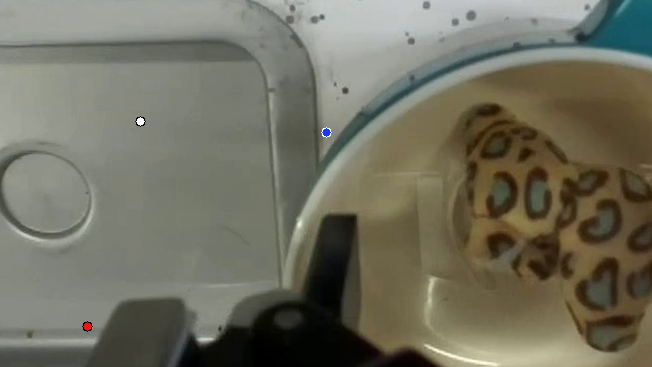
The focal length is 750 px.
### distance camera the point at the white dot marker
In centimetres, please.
Looks like 32.2 cm.

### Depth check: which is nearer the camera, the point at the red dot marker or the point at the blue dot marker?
The point at the blue dot marker is closer to the camera.

